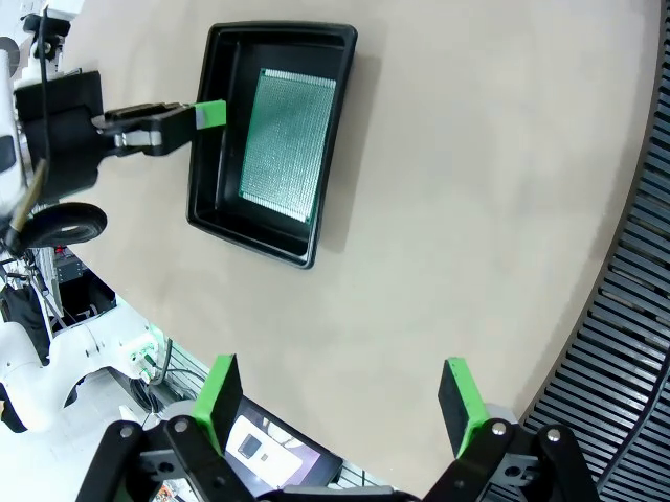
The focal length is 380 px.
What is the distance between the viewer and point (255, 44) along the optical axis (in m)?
0.29

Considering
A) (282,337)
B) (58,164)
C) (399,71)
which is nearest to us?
(58,164)

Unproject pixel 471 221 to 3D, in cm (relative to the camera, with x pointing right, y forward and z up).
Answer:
(9.3, 24.1, 2.7)

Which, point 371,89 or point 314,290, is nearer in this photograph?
point 371,89

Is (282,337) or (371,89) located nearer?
(371,89)

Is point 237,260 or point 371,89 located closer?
point 371,89

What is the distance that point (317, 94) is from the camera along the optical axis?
27.7 cm

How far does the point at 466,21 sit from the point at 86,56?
0.63 meters

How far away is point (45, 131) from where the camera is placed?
17.3 cm

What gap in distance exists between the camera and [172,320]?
49.1 centimetres

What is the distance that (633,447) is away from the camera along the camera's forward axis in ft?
0.60

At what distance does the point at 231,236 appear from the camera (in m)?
0.34

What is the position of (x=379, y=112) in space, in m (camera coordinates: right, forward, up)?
(0.032, 0.256, 0.108)

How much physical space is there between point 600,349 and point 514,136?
5.85 inches

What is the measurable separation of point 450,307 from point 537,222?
0.294 ft

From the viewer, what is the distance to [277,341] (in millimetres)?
376

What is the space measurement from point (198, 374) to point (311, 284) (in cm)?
55.2

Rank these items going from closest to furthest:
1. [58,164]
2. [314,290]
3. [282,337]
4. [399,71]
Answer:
[58,164] < [399,71] < [314,290] < [282,337]

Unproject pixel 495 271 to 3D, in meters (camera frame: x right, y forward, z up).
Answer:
(0.110, 0.241, -0.007)

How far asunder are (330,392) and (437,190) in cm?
22.2

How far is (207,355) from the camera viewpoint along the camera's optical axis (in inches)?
18.08

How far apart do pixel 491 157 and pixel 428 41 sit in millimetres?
92

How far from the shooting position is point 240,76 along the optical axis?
0.31 m
